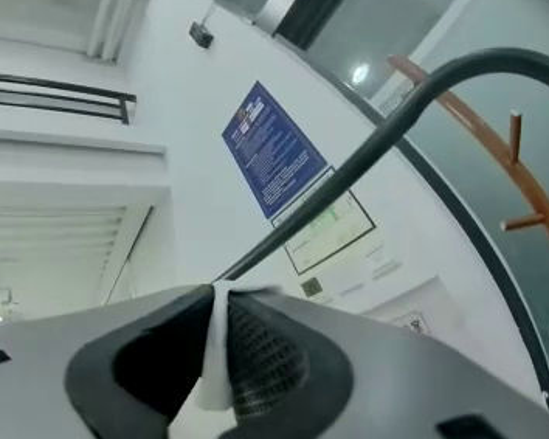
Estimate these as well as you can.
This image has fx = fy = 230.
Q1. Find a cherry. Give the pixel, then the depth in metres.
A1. I don't see the cherry anywhere in the frame.

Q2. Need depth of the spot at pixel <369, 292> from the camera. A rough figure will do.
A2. About 0.64 meters.

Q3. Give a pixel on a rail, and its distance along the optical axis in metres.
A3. <413, 118>, 0.20 meters

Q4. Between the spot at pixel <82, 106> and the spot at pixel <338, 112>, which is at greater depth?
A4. The spot at pixel <82, 106>.

